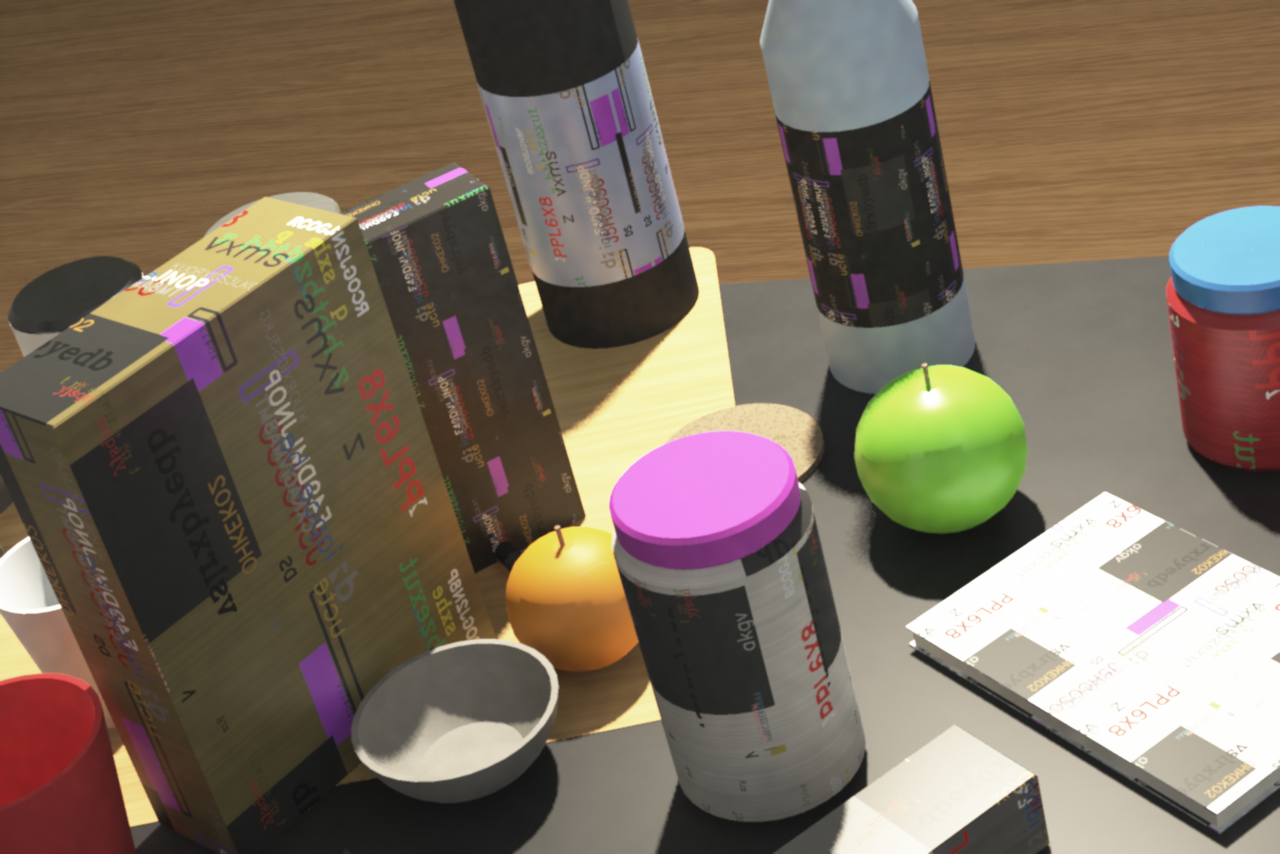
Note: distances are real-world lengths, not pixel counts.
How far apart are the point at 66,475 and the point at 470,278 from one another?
244mm

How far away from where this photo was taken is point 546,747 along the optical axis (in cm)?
101.5

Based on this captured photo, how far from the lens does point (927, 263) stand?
1.149 meters

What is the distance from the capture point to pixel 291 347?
952mm

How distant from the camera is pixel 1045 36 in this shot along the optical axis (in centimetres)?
314.6

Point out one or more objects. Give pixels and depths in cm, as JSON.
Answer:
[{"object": "bowl", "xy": [458, 720], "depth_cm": 103.4}]

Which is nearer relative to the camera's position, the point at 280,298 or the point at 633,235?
the point at 280,298

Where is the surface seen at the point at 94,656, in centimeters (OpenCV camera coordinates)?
(-22.6, 9.5, 97.2)

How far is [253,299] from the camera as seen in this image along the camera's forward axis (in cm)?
93.1

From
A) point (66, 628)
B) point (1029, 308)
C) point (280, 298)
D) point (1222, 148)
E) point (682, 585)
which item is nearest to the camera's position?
point (682, 585)

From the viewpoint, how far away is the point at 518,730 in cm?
102.1

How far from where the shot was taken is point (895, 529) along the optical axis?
108.9cm

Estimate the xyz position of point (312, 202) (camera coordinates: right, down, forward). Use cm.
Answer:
(-17.6, -12.1, 126.0)

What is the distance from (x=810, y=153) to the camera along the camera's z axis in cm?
112.0

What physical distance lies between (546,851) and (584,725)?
76 millimetres

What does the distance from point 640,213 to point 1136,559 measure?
0.362 m

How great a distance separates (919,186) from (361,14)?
2771 millimetres

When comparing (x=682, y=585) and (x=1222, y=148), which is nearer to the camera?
(x=682, y=585)
